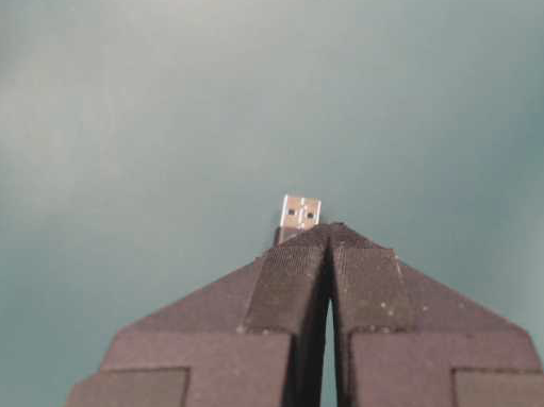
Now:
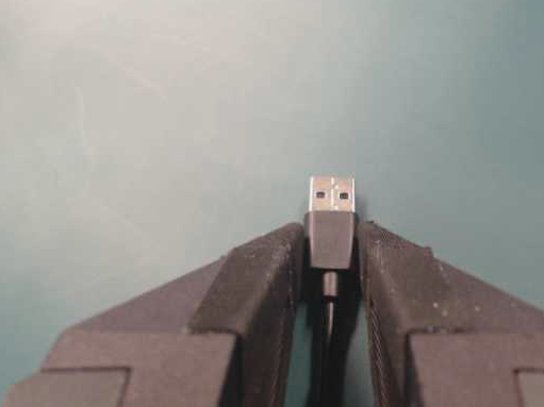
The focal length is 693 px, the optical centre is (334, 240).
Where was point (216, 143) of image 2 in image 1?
[229, 191]
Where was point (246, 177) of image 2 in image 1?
[248, 223]
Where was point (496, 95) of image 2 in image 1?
[441, 199]
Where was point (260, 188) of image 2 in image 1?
[257, 233]
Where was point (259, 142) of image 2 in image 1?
[262, 197]
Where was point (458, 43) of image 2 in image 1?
[421, 152]
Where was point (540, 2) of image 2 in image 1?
[486, 134]
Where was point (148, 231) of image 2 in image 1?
[169, 248]
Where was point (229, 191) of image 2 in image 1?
[234, 231]
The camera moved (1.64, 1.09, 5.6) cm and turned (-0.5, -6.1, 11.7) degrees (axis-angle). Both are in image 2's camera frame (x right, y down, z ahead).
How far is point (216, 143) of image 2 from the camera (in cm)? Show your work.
Same point in image 1: (229, 191)
Lens distortion: small
Without the rotation = (229, 191) rotated by (0.5, 6.1, -11.7) degrees = (295, 200)
Shift in x = 295 - 216 = 79 px
Pixels from centre = 295 - 334 = -39 px
Depth = (focal length * move right - pixels from centre * move ahead) / shift = (693 * 1.64 - (-39) * 5.6) / 79 = (1136.52 - (-218.4)) / 79 = 1354.92 / 79 = 17.2 cm
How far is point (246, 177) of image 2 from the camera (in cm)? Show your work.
Same point in image 1: (248, 223)
Lens distortion: small
Without the rotation = (248, 223) rotated by (0.5, 6.1, -11.7) degrees = (319, 227)
Shift in x = 319 - 246 = 73 px
Pixels from centre = 319 - 334 = -15 px
Depth = (focal length * move right - pixels from centre * move ahead) / shift = (693 * 1.64 - (-15) * 5.6) / 73 = (1136.52 - (-84)) / 73 = 1220.52 / 73 = 16.7 cm
